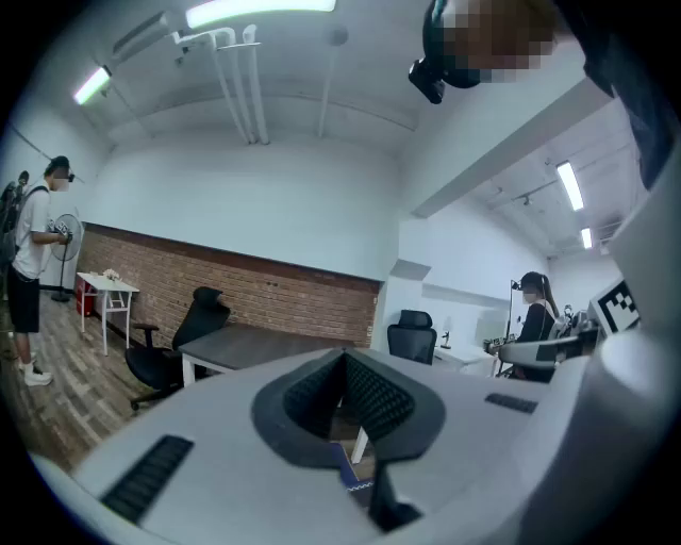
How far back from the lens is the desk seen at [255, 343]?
approx. 1.00 meters

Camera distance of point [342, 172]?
approx. 1.58 meters

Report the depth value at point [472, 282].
approx. 1.74 meters

